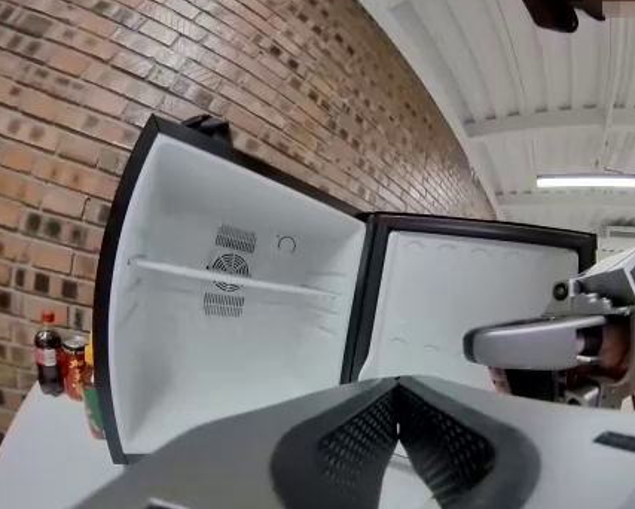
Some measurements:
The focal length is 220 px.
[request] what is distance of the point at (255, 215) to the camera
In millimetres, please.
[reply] About 469 mm from the camera.
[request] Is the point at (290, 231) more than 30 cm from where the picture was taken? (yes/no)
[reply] yes
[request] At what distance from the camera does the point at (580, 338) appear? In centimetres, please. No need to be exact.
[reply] It's 7 cm away.
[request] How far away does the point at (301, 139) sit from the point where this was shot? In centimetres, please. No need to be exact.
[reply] Depth: 66 cm.
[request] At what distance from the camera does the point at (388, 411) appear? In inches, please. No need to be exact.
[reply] 3 in, roughly.
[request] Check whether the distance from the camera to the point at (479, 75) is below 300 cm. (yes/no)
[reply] yes
